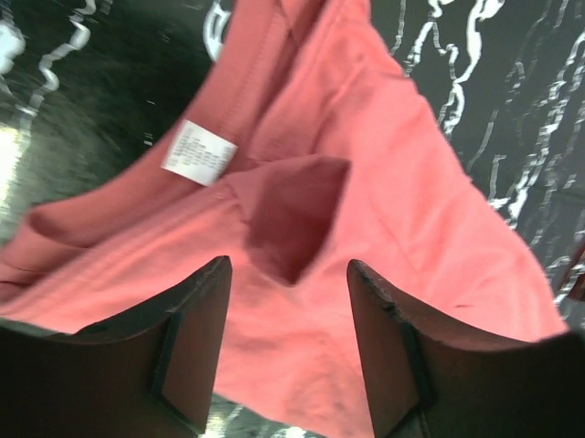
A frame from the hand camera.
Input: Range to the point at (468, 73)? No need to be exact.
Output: 255 mm
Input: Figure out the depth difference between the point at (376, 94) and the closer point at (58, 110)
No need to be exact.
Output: 48 mm
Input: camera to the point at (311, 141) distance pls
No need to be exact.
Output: 200 mm
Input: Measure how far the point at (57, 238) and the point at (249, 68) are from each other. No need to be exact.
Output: 124 mm
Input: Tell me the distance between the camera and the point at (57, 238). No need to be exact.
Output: 165 mm
